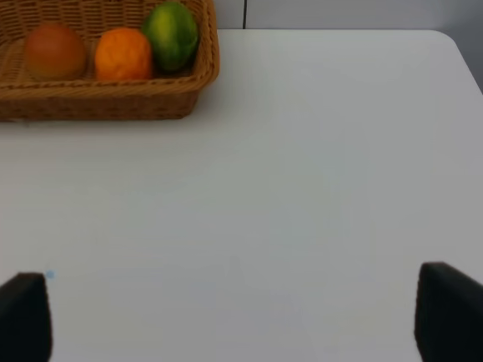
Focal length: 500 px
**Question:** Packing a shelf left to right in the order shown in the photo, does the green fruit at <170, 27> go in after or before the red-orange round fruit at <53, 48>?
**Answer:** after

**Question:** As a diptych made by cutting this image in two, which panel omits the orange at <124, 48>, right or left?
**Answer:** right

